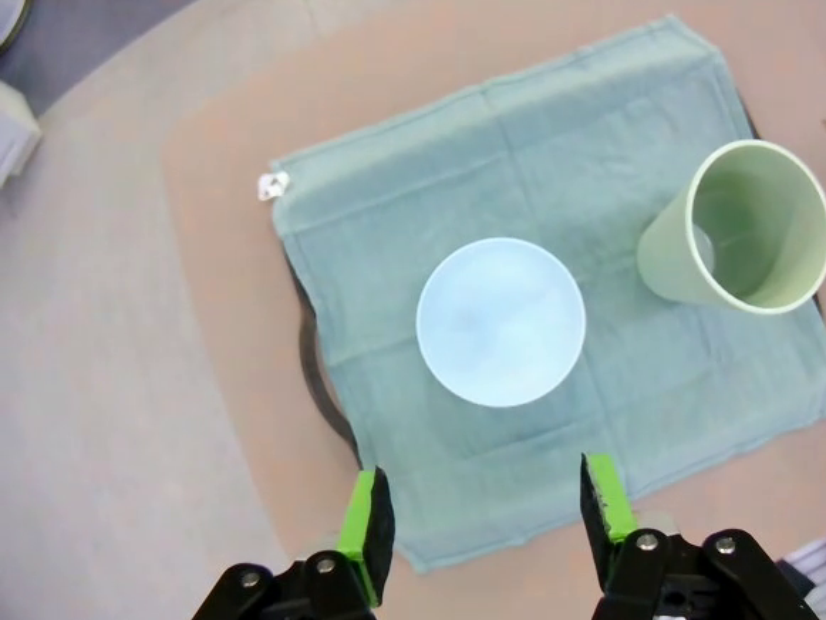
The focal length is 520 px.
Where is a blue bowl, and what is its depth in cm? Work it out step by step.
Location: (499, 320)
Edges: (501, 238), (501, 407)
Size in pixels = 407 − 238 = 169 px
Real size ≈ 11.7 cm
Distance = focal length × real size ÷ size in pixels = 520 × 11.7 ÷ 169 = 36.0 cm
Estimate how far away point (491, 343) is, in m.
0.353
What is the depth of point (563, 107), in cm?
38.5
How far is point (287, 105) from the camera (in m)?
0.405
